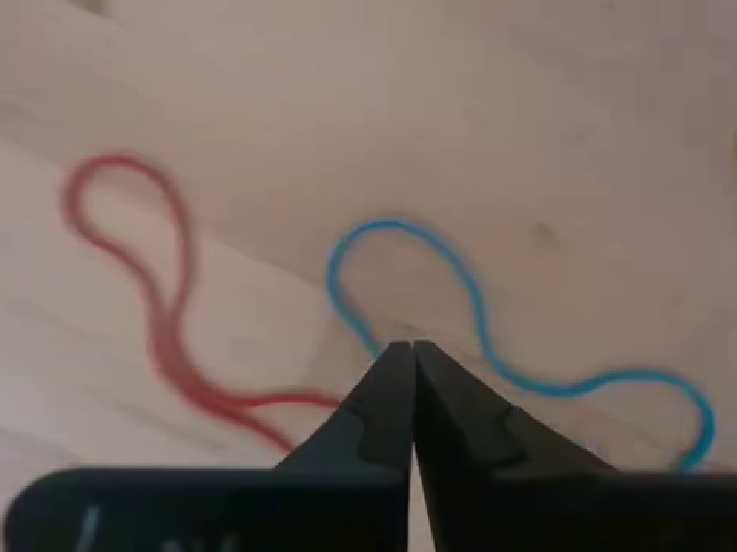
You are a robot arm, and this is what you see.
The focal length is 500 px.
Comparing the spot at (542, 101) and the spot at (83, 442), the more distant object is the spot at (83, 442).
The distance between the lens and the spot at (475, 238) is 15.5cm.
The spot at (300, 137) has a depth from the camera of 14.9cm.
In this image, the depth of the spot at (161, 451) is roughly 17.5cm.
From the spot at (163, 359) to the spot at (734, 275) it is 18.4cm.
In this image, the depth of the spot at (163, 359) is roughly 16.7cm.
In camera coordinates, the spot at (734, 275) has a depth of 15.5cm.
